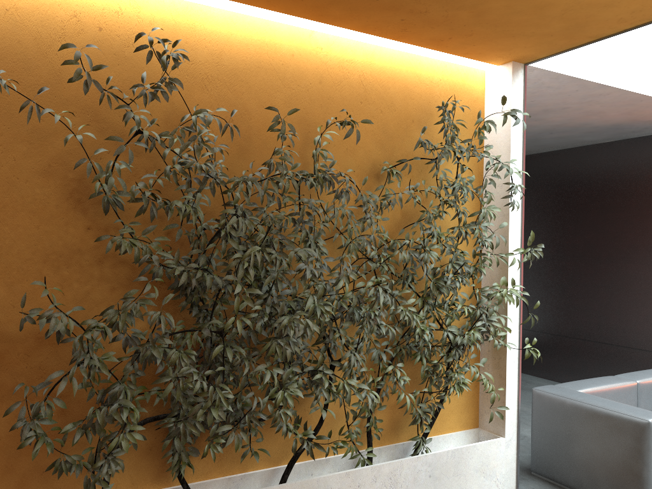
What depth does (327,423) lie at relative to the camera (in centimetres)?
348

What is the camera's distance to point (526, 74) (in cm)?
395

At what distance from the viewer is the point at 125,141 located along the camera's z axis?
2.88 metres

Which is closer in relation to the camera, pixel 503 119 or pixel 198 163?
pixel 198 163

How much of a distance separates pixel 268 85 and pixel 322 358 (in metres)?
1.58

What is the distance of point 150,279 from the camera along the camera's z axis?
9.66 feet

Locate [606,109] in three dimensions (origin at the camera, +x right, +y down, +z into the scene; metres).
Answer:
(2.57, -1.24, 5.16)

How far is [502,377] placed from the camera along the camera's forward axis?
392 cm

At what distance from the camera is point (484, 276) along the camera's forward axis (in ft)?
13.4

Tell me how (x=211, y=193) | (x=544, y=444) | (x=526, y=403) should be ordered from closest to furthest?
1. (x=211, y=193)
2. (x=544, y=444)
3. (x=526, y=403)

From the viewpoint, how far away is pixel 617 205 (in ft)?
21.6

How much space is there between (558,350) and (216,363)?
5.67 meters

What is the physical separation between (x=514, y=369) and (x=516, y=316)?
367mm

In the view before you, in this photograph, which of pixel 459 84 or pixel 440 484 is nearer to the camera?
pixel 440 484

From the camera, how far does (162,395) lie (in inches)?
99.3

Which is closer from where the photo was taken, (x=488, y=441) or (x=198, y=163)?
(x=198, y=163)

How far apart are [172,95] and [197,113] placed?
27cm

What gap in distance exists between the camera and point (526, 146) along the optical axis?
23.4ft

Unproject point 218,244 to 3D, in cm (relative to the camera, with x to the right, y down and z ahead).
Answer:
(-60, 0, 312)

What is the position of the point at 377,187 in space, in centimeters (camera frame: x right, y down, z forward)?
(32, -35, 347)

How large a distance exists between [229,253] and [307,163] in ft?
2.70

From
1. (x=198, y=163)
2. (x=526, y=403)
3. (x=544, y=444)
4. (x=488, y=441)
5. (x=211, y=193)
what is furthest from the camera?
(x=526, y=403)

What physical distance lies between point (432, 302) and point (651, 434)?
1573mm
